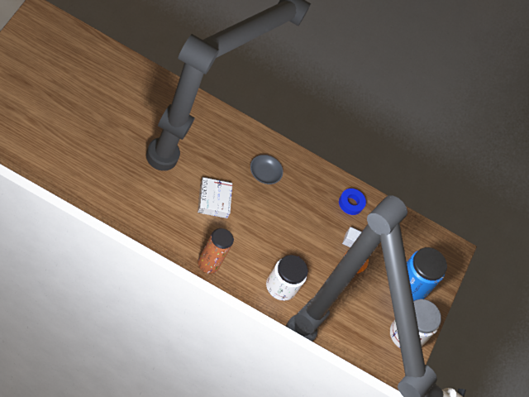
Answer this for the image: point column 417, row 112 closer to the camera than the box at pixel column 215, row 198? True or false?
False
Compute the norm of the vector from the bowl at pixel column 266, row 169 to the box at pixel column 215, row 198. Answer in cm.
18 cm
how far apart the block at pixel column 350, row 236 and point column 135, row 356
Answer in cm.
60 cm
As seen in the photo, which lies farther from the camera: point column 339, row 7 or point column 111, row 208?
Point column 339, row 7
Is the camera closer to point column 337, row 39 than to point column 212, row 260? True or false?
False
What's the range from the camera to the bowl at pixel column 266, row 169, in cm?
326 cm
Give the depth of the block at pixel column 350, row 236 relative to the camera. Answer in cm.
319 cm
